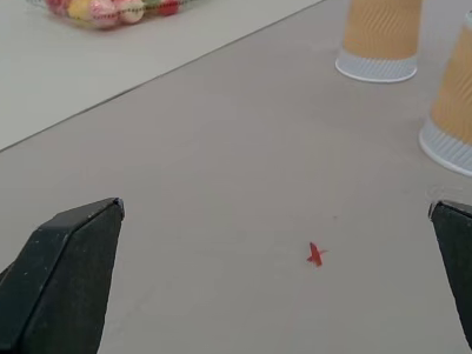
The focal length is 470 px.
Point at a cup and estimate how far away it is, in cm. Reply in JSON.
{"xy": [381, 32], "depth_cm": 38.7}
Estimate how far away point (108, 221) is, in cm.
9.6
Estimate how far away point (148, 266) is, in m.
0.233
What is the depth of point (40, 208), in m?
0.269
